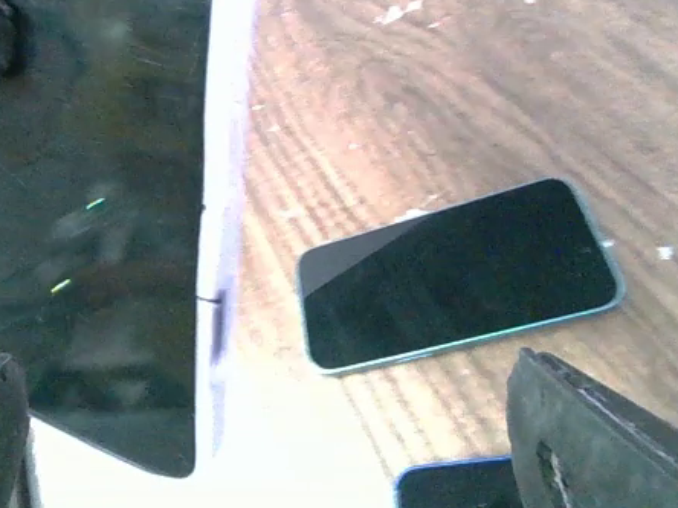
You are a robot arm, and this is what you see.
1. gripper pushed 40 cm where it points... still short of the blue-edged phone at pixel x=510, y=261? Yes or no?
No.
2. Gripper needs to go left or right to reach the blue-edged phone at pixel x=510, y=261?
From what I can see, right.
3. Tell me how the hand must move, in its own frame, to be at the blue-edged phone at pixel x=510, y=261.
The gripper should go 11.6 cm to the right, 8.5 cm down and 16.7 cm forward.
